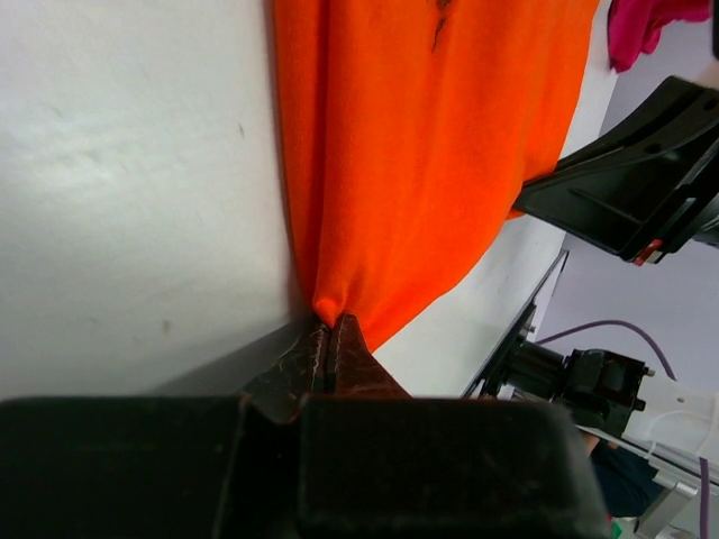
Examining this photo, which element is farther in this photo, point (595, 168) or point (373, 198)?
point (595, 168)

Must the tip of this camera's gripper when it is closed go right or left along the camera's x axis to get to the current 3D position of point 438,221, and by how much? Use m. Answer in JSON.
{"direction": "right", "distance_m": 0.042}

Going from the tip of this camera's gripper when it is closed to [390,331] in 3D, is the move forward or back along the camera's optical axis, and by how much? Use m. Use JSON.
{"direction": "forward", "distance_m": 0.030}

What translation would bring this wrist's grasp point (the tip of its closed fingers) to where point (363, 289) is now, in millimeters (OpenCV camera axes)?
(10, -12, 3)

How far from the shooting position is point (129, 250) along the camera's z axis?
8.4cm

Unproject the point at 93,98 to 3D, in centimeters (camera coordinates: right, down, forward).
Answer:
(-4.1, -2.8, 7.0)

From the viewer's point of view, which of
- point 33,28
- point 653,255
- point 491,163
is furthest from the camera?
point 653,255

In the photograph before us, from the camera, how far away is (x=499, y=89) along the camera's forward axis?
17.1 centimetres

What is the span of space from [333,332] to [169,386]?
0.045 m

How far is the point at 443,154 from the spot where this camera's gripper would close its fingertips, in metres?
0.078

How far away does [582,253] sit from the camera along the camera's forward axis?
2.435 ft

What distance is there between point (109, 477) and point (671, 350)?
2.906 feet

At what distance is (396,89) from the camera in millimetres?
132

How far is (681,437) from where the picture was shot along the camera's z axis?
1.464 ft

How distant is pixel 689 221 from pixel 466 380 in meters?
0.229

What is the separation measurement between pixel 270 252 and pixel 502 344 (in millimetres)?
455

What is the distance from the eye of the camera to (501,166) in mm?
188

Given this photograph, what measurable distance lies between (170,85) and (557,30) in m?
0.181

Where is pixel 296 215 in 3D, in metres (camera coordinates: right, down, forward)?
(-0.015, -0.016, 0.121)

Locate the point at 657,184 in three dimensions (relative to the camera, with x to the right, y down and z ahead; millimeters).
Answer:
(182, -53, 258)

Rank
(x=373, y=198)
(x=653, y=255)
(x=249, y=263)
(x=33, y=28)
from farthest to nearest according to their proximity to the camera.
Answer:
1. (x=653, y=255)
2. (x=373, y=198)
3. (x=249, y=263)
4. (x=33, y=28)

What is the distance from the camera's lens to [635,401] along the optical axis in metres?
0.461

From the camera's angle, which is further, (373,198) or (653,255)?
(653,255)

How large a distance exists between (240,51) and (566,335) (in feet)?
2.799

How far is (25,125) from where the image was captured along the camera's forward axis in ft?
0.208

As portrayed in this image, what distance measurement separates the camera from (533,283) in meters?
0.567

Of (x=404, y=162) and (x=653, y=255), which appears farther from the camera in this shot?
(x=653, y=255)
